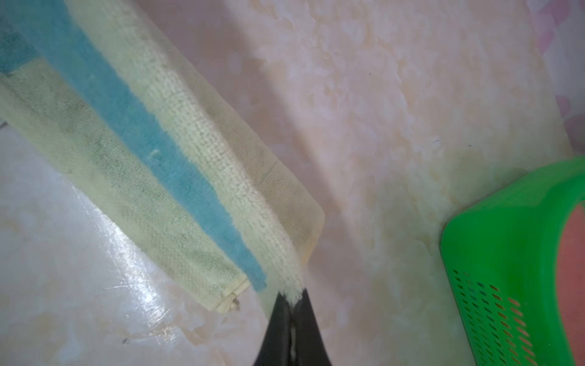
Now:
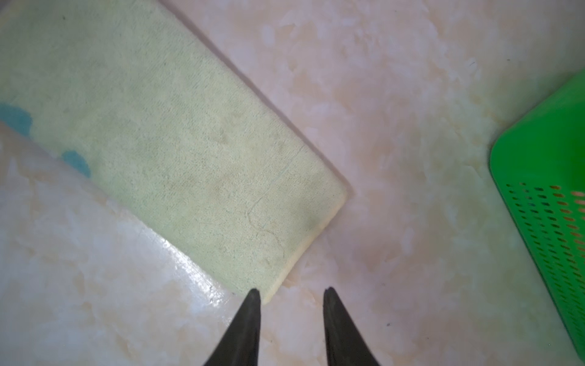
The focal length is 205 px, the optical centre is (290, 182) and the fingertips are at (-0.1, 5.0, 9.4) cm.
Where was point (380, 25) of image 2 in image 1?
[352, 83]
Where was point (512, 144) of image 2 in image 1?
[462, 230]
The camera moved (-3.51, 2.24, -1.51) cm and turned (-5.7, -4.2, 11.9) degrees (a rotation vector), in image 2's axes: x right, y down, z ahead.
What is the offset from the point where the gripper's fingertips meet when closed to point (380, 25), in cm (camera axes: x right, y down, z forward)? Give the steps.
Match in image 1: (352, 83)
Lens distortion: small
Without the rotation = (352, 83) rotated by (5.7, 4.2, -11.9) degrees = (347, 40)
Shift in x = 347 - 380 = -33 px
Pixels from centre = 347 - 290 = 57 px
Depth = (focal length * move right - pixels from centre * move ahead) / shift = (205 * (-3.51) - 57 * (-1.51)) / (-33) = (-719.55 - (-86.07)) / (-33) = -633.48 / (-33) = 19.2 cm
Right of the camera ~ 8.4 cm
Down from the camera ~ -13.8 cm
From the fingertips = (right, down, depth) - fingertips = (8.4, -13.8, 19.2) - (-0.1, 5.0, 9.4) = (8.5, -18.8, 9.8) cm
Would the fingertips close on that exact spot? no
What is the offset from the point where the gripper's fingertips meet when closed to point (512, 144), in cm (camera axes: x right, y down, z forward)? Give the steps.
Match in image 1: (462, 230)
Lens distortion: small, but non-square pixels can throw off triangulation
Depth by eye ~ 19.7 cm
Right of the camera ~ 21.3 cm
Down from the camera ~ -3.5 cm
From the fingertips = (right, down, depth) - fingertips = (21.3, -3.5, 19.7) - (-0.1, 5.0, 9.4) = (21.4, -8.5, 10.3) cm
Would the fingertips close on that exact spot? no
